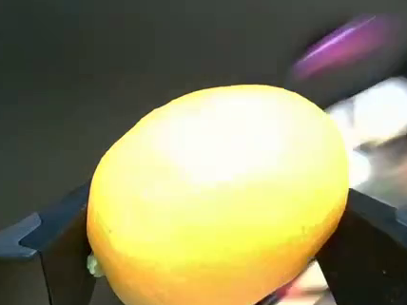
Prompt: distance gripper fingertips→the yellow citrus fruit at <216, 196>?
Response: 46 millimetres.

